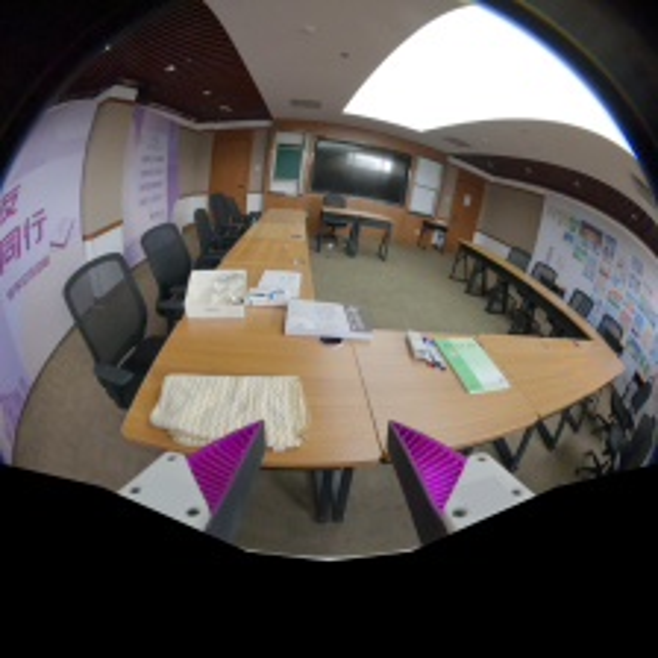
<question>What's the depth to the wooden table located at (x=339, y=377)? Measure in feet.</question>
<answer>2.2</answer>
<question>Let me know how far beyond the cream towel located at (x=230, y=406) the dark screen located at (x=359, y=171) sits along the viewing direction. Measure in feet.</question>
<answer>14.6</answer>
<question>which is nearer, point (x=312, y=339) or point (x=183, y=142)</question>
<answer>point (x=312, y=339)</answer>
